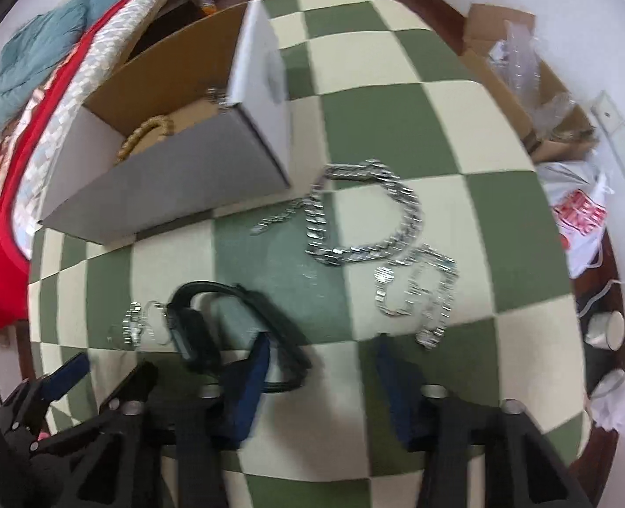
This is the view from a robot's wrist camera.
> Depth check: which is nearer the camera, pixel [509, 199] or pixel [158, 87]?
Pixel [509, 199]
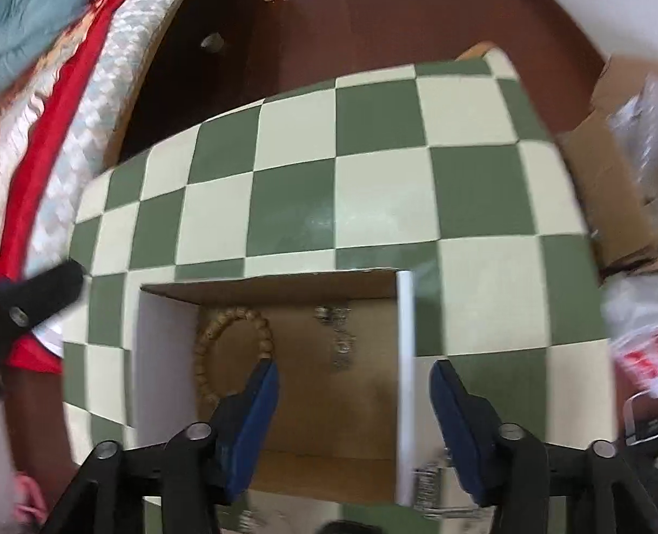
> Depth check: which is nearer the camera, pixel [430, 127] or pixel [429, 355]?
Pixel [429, 355]
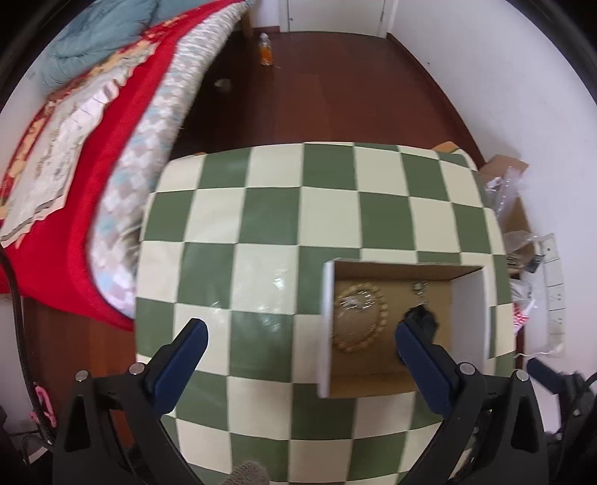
> Depth check: which is nearer the camera, pixel [477, 227] or pixel [216, 121]?
Pixel [477, 227]
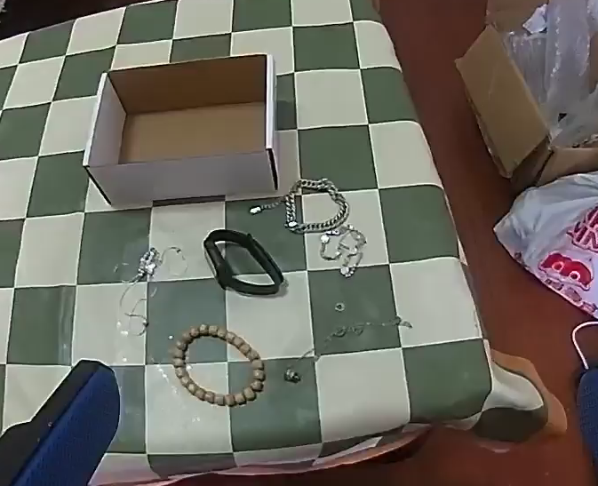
> Depth check: which is nearer the camera, pixel [195, 365] or pixel [509, 146]?
Pixel [195, 365]
